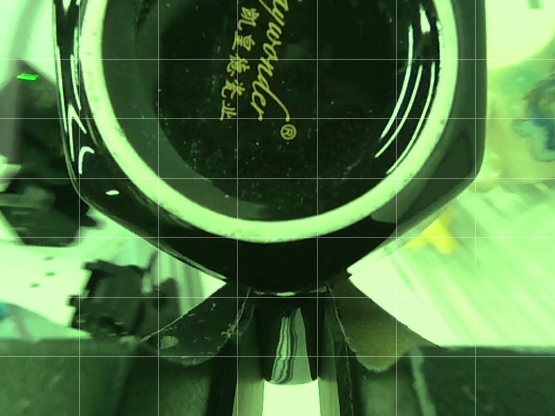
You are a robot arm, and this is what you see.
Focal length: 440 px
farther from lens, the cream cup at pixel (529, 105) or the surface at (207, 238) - The cream cup at pixel (529, 105)
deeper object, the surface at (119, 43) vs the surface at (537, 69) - The surface at (537, 69)
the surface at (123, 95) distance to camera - 85 mm
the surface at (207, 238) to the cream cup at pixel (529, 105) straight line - 357 mm
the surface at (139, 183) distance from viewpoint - 84 mm
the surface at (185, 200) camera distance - 84 mm
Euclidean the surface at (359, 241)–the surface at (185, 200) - 34 mm
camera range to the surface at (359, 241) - 86 mm
